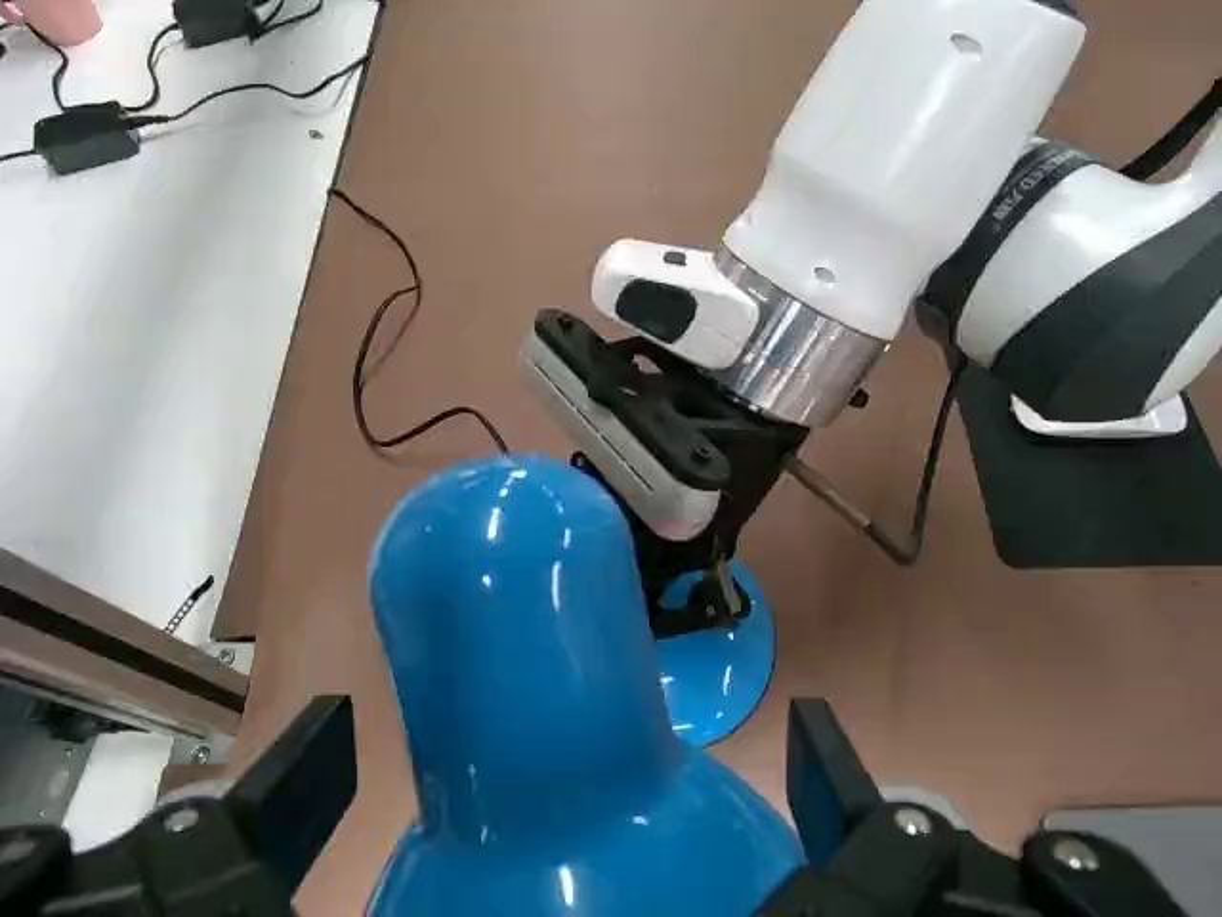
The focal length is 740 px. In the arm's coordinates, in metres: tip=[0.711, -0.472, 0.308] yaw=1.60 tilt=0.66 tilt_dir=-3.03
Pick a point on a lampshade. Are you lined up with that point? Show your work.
Lampshade: at (547, 707)
Going straight down, the gripper lands at: (575, 709)
Offset right in the image ≈ -0.003 m
Offset up in the image ≈ -0.004 m
Image right, in the arm's axes = (cos(yaw), sin(yaw)) = (cos(1.60), sin(1.60)) = (-0.029, 1.000)
Image up, in the arm's axes = (-sin(yaw), cos(yaw)) = (-1.000, -0.029)
Move = offset right × image right + offset up × image up = -0.003 × (-0.029, 1.000) + (-0.004) × (-1.000, -0.029) = (0.004, -0.003) m
Target = tip + move = (0.711, -0.472) + (0.004, -0.003) = (0.715, -0.475) m
Length of the move = √(0.004² + (-0.003)²) = 0.005 m
Lined up (within 0.02 m)? 0.005 < 0.02, so yes
